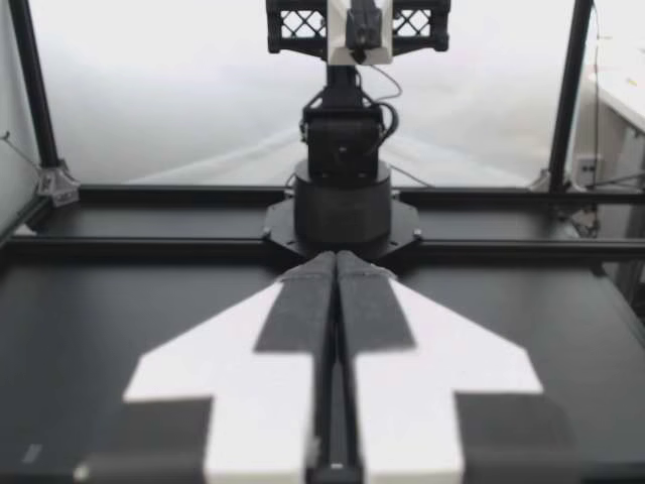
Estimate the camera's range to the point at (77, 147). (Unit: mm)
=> About 984 millimeters from the camera.
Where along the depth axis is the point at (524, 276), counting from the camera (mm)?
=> Its depth is about 726 millimeters.
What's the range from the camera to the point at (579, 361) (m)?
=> I'd say 0.604 meters.
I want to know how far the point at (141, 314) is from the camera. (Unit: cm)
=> I'd say 67.0 centimeters.
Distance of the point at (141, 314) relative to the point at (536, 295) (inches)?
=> It comes to 16.5 inches.
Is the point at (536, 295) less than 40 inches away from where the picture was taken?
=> yes
